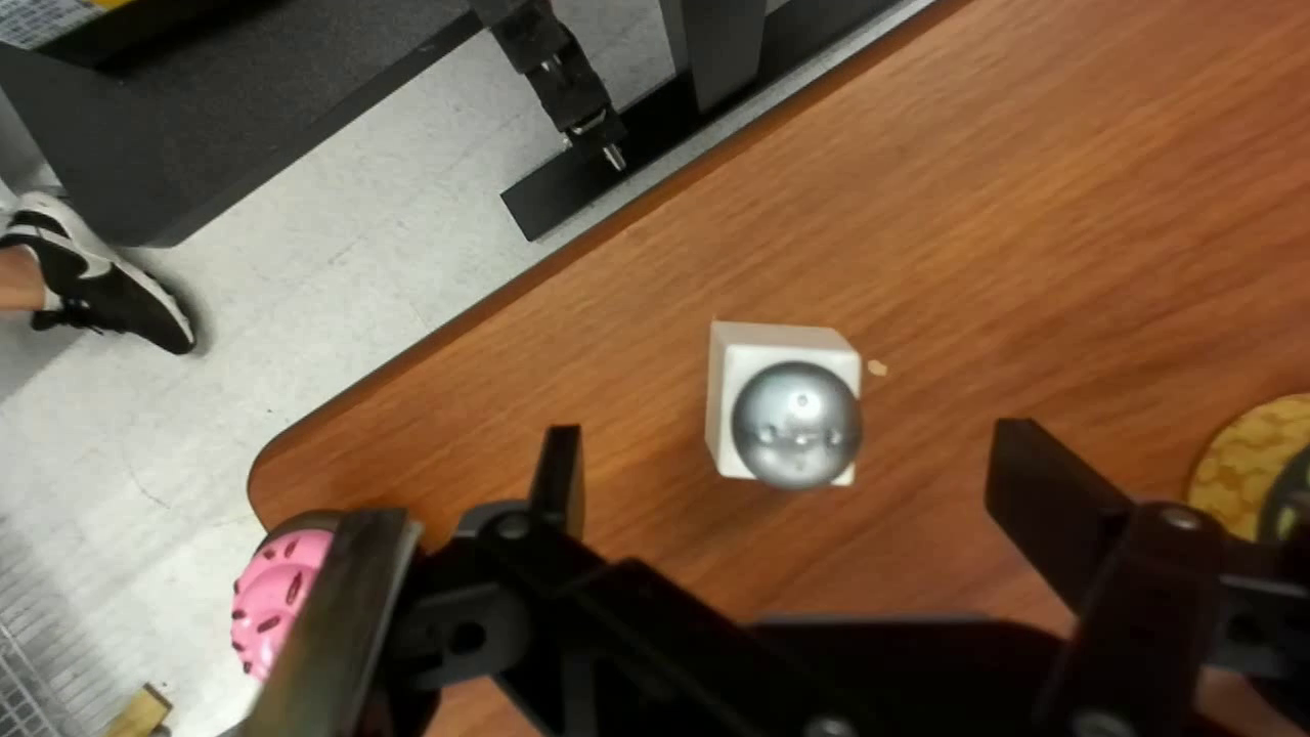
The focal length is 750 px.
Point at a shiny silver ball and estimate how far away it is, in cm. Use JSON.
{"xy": [798, 433], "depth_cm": 14.5}
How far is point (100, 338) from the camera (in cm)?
106.1
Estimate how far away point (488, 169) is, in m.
0.98
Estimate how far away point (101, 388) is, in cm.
107.1
